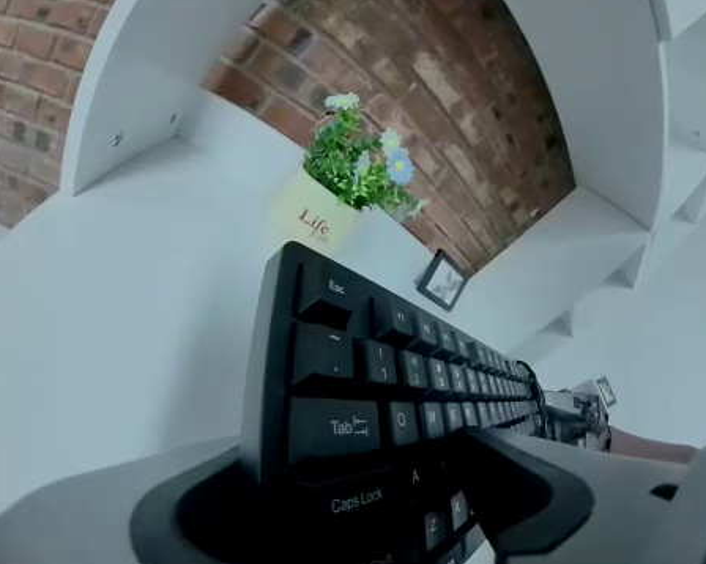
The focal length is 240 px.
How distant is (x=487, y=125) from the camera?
411mm

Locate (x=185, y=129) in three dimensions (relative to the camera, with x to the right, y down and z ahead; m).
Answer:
(-0.237, -0.219, 0.276)

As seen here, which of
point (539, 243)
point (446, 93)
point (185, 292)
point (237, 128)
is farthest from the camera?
point (539, 243)

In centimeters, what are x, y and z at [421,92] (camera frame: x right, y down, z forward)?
(11.5, -34.4, 36.2)

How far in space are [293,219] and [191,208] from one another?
0.110 metres

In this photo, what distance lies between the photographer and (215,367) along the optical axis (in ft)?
0.424

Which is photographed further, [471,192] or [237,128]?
[471,192]

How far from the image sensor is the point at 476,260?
67.2cm

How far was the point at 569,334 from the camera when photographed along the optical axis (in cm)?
54.2

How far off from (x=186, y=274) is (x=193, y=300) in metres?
0.023

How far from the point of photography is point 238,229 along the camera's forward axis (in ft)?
0.786

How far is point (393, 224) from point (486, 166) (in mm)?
268

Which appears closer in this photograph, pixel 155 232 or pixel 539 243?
pixel 155 232

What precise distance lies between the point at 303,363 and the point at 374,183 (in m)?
0.234

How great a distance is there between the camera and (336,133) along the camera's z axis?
25.5 centimetres

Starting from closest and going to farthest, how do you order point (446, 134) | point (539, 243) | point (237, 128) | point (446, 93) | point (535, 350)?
1. point (237, 128)
2. point (446, 93)
3. point (446, 134)
4. point (539, 243)
5. point (535, 350)

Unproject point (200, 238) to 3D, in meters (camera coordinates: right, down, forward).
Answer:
(-0.134, -0.040, 0.193)

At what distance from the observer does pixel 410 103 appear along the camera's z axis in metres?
0.374

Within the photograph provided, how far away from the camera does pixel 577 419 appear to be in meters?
0.250

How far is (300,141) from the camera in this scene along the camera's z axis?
39.1 cm

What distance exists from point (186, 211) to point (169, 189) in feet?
0.123

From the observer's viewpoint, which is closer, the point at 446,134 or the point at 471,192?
the point at 446,134

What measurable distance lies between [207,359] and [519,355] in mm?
816
